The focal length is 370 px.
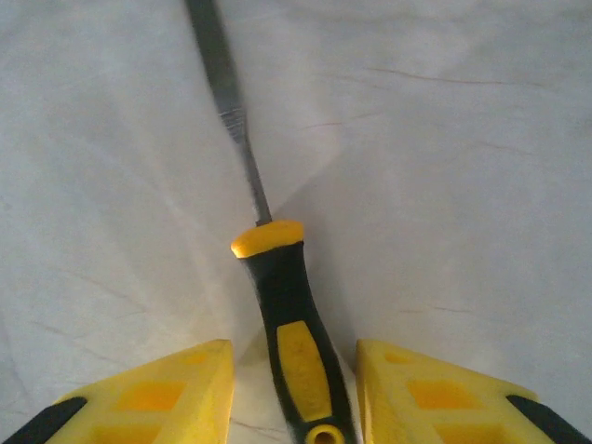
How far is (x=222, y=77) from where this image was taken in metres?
0.089

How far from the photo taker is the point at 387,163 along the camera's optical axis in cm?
8.9

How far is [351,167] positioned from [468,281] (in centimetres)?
4.0

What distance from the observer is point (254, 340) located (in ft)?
0.307

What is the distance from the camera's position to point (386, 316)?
9.2 centimetres

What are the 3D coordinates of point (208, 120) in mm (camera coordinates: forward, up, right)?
(90, 25, -22)

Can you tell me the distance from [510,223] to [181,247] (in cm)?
8.2

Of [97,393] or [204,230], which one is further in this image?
[204,230]

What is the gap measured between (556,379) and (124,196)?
118 millimetres

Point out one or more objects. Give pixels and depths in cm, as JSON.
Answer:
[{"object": "loose file", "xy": [277, 268], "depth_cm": 8.3}]

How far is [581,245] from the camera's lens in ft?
0.291

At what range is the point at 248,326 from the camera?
93 mm

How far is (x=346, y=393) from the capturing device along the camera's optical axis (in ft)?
0.273

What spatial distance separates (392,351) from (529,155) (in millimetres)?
57

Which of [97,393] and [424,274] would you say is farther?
[424,274]

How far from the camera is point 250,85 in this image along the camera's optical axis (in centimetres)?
8.9

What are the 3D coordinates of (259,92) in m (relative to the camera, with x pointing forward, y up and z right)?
(0.089, 0.032, -0.009)
